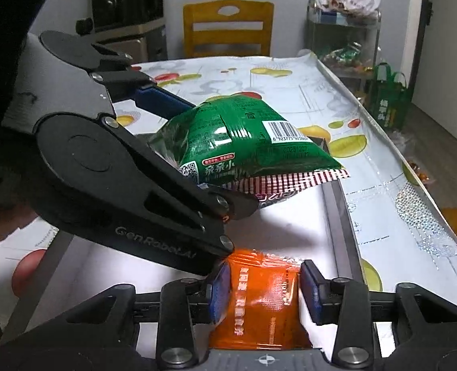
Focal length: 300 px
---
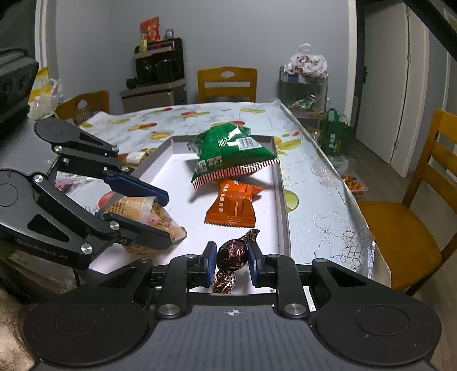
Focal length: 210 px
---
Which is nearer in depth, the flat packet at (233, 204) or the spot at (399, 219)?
the flat packet at (233, 204)
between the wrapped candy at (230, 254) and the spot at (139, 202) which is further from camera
the spot at (139, 202)
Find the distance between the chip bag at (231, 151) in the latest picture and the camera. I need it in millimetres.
261 millimetres
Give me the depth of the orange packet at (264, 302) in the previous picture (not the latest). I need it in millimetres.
128 millimetres
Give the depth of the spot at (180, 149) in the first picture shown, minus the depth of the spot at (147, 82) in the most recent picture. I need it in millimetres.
-1197 millimetres
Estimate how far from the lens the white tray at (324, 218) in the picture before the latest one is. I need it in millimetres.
223 millimetres
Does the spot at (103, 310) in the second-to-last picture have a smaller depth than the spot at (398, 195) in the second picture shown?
yes
